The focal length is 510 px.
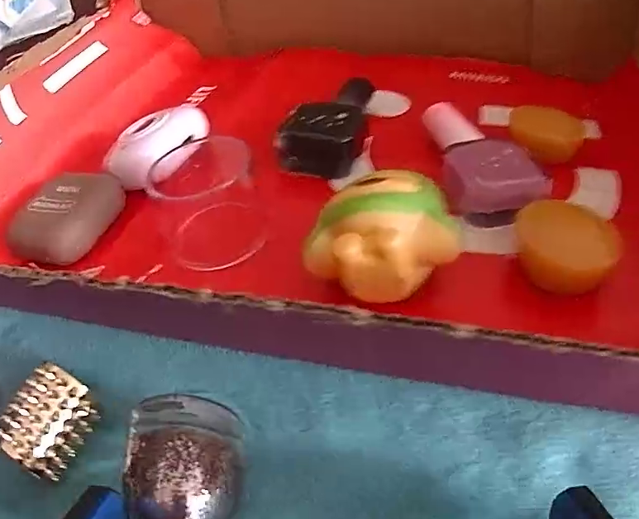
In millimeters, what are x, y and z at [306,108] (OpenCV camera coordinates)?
(-6, -68, 222)

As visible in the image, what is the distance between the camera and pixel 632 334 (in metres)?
0.137

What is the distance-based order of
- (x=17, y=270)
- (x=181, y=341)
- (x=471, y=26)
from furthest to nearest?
(x=471, y=26) > (x=181, y=341) > (x=17, y=270)

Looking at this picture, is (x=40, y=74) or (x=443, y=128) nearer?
(x=443, y=128)

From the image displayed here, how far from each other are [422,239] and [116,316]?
96 millimetres

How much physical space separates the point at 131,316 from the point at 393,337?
83 mm

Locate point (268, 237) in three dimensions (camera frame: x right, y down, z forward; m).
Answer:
(-0.019, -0.008, 0.190)

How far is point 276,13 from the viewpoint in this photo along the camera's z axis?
32.9 centimetres

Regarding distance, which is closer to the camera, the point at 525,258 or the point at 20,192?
the point at 525,258

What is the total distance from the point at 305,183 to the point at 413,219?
0.275 feet

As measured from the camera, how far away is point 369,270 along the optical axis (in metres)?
0.138

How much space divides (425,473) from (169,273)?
0.376 ft

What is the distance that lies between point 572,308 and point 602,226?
3.2 cm

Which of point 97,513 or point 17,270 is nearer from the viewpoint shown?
point 97,513

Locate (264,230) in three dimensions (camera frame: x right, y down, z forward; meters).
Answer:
(-0.021, -0.011, 0.194)

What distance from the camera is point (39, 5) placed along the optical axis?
0.789m

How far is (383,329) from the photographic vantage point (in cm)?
10.9

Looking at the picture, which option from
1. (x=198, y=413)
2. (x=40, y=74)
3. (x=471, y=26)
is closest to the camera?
(x=198, y=413)

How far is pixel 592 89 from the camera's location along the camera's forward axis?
277 mm

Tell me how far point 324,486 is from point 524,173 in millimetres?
131

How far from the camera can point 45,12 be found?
0.814 meters

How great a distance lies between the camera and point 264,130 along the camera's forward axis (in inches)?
10.02

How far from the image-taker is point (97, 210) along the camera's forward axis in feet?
0.656
